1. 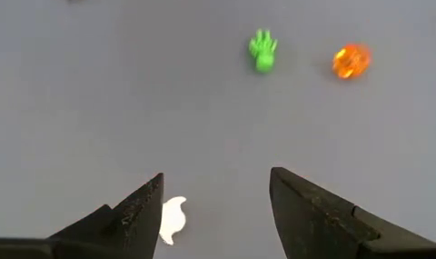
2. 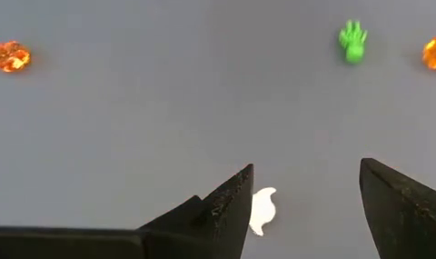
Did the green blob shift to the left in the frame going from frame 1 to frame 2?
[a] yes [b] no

[b]

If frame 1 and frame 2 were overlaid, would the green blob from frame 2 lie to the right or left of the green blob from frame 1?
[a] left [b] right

[b]

